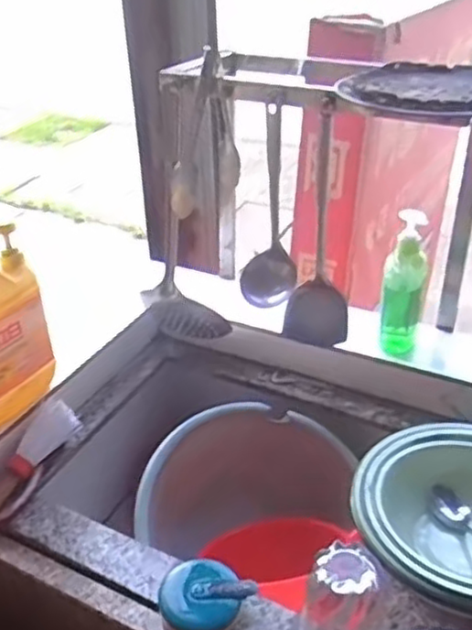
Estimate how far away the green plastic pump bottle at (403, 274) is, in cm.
98.2
